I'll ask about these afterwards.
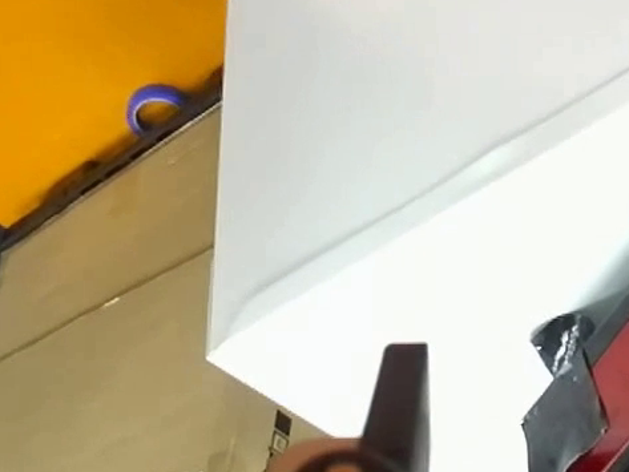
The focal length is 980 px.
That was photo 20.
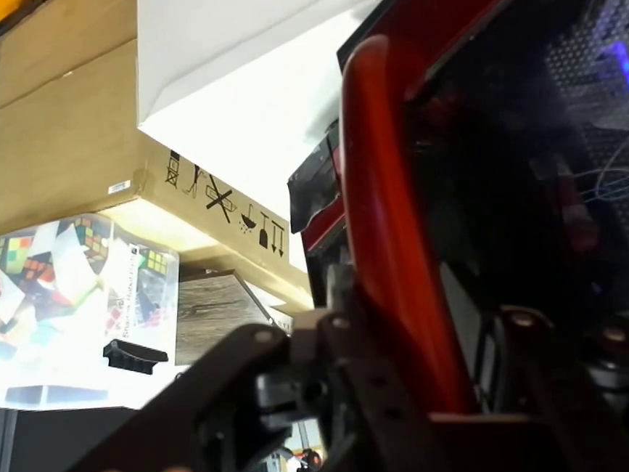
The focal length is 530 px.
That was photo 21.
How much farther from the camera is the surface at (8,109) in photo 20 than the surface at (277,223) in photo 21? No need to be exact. 46 centimetres
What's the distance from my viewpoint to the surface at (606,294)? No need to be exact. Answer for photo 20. ~37 centimetres
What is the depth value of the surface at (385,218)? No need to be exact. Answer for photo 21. ~14 centimetres
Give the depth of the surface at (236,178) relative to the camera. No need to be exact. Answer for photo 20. ~45 centimetres
